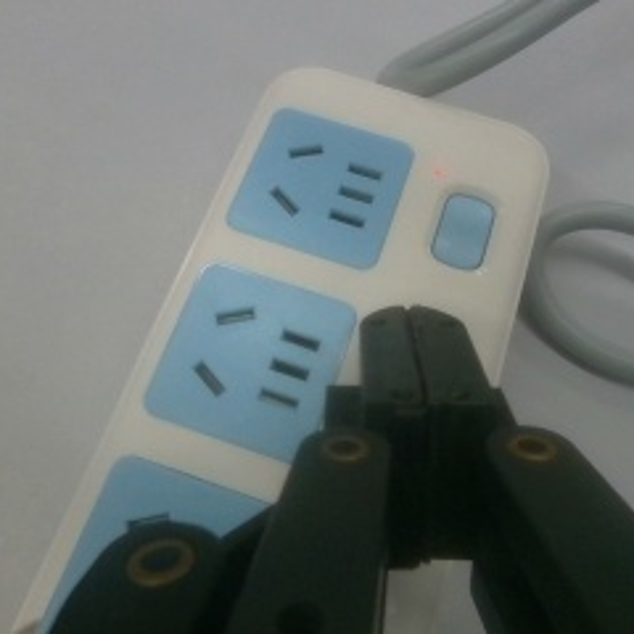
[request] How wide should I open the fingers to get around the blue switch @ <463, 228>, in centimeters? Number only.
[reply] 1.0
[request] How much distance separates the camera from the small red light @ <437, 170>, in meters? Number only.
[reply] 0.131
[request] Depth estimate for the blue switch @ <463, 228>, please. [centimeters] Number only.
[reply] 12.7
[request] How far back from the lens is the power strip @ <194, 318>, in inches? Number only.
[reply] 4.6
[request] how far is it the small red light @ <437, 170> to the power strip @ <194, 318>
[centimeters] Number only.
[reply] 6.3
